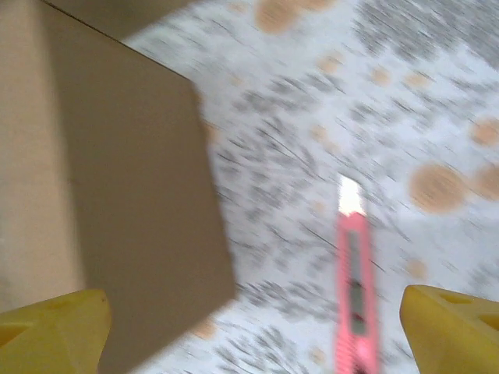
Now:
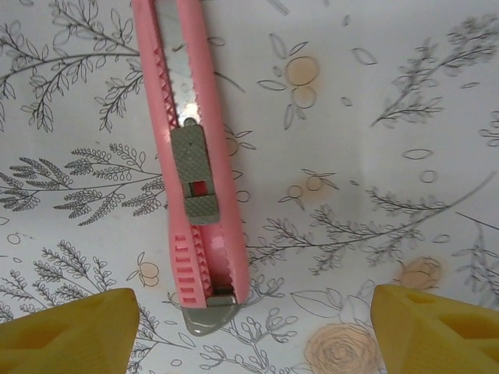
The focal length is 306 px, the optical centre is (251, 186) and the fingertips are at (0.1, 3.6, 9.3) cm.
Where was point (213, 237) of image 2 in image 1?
[360, 347]
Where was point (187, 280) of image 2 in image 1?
[342, 368]
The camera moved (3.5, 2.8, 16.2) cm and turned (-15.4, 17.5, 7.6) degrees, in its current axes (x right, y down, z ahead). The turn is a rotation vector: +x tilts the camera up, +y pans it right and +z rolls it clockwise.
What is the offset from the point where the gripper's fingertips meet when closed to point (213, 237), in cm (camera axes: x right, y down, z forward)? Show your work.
Same point in image 1: (360, 347)
Lens distortion: small
Corrected for the turn = (360, 347) rotated by (15.4, -17.5, -7.6) degrees = (269, 239)
Shift in x = 269 - 213 = 56 px
Pixels from centre = 269 - 251 = 18 px
Depth = (focal length * move right - pixels from centre * move ahead) / shift = (306 * 3.5 - 18 * 16.2) / 56 = (1071 - 291.6) / 56 = 779.4 / 56 = 13.9 cm
Right of the camera = (x - centre x) * depth / focal length = (213 - 251) * 13.9 / 306 = -1.7 cm
Down from the camera = (y - centre y) * depth / focal length = (237 - 186) * 13.9 / 306 = 2.3 cm
Offset = (right, down, depth) - fingertips = (-1.7, 2.3, 13.9) - (0.1, 3.6, 9.3) = (-1.8, -1.3, 4.6) cm
Is that point where the fingertips would close? no
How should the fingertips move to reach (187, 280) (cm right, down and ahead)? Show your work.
Same point in image 1: (342, 368)
Lens distortion: small
Corrected for the turn = (342, 368) rotated by (15.4, -17.5, -7.6) degrees = (256, 259)
Shift in x = 256 - 187 = 69 px
Pixels from centre = 256 - 251 = 5 px
Depth = (focal length * move right - pixels from centre * move ahead) / shift = (306 * 3.5 - 5 * 16.2) / 69 = (1071 - 81) / 69 = 990 / 69 = 14.3 cm
Right of the camera = (x - centre x) * depth / focal length = (187 - 251) * 14.3 / 306 = -3.0 cm
Down from the camera = (y - centre y) * depth / focal length = (280 - 186) * 14.3 / 306 = 4.4 cm
Offset = (right, down, depth) - fingertips = (-3.0, 4.4, 14.3) - (0.1, 3.6, 9.3) = (-3.1, 0.8, 5.0) cm
Is that point where the fingertips would close? no
